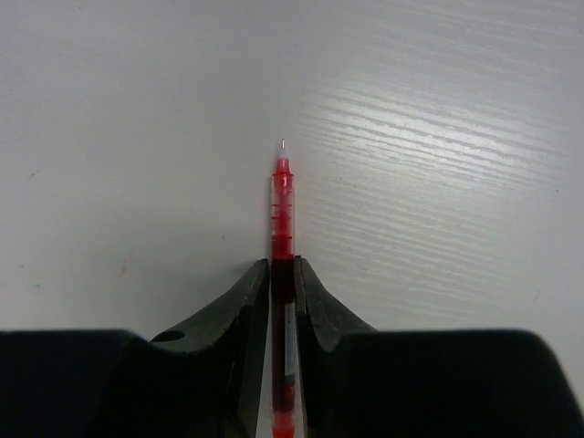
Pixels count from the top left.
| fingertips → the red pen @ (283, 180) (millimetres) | 36 |
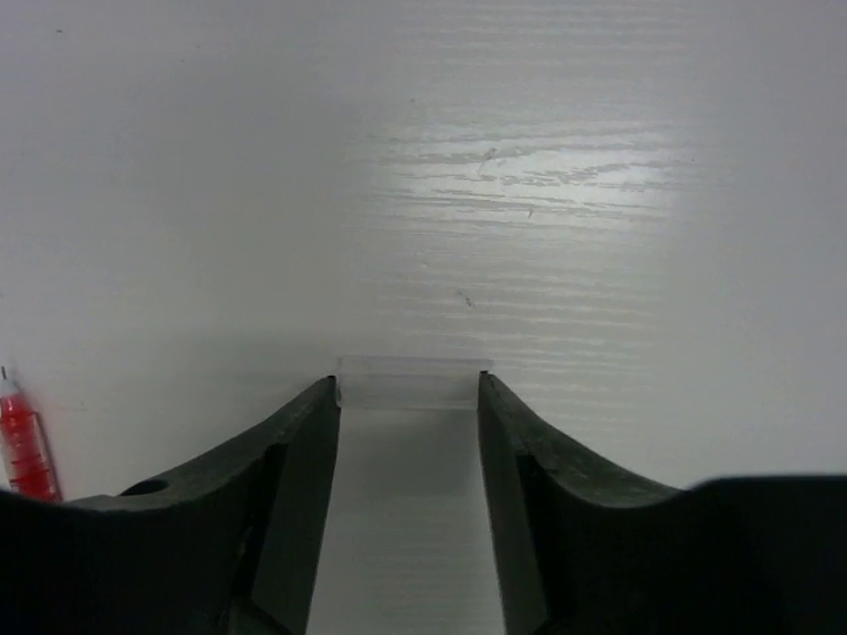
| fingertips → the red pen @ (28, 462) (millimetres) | 114 |
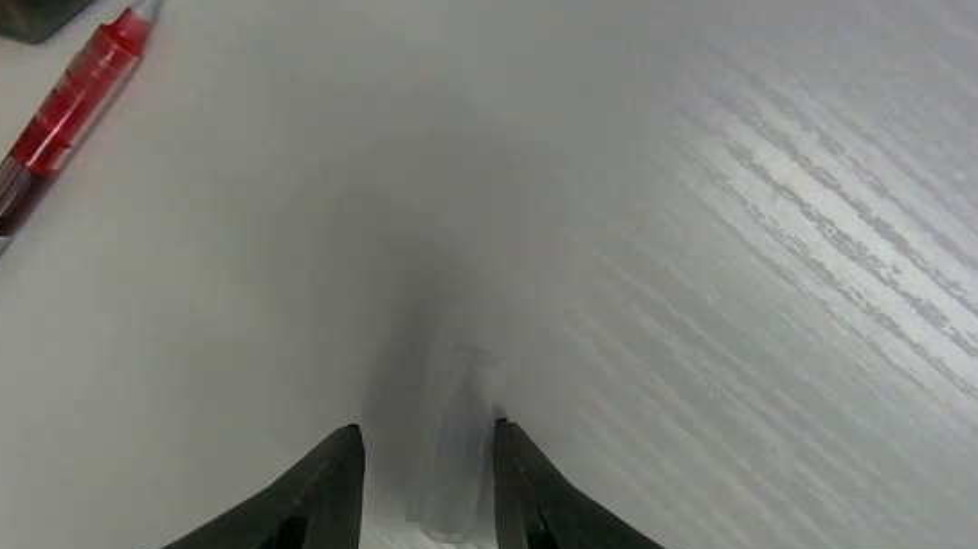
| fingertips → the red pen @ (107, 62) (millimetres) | 102 |
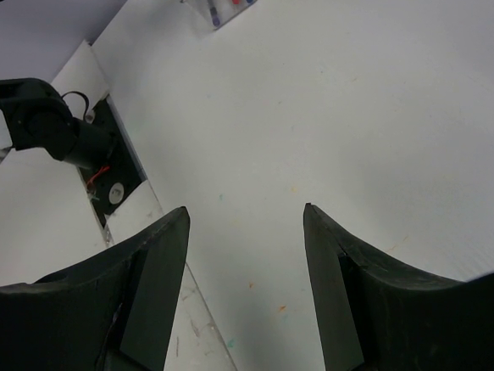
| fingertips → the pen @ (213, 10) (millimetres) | 352 |
